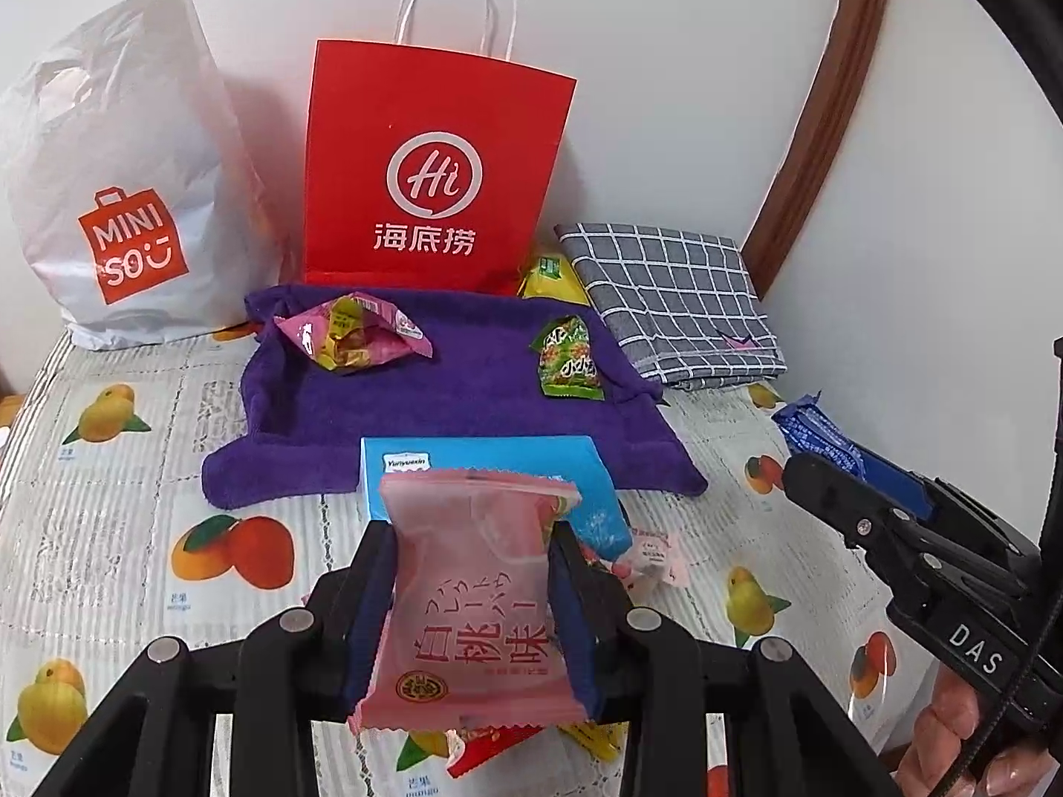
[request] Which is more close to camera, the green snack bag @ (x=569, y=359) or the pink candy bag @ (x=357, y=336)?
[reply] The pink candy bag
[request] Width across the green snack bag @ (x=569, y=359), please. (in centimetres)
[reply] 5.3 centimetres
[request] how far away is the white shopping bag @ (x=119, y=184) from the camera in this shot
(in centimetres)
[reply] 23.8 centimetres
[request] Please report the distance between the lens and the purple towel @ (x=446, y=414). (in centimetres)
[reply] 37.1 centimetres
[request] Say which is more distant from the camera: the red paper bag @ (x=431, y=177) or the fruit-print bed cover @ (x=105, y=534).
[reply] The red paper bag
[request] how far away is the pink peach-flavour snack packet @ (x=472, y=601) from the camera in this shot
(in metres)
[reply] 0.107 metres
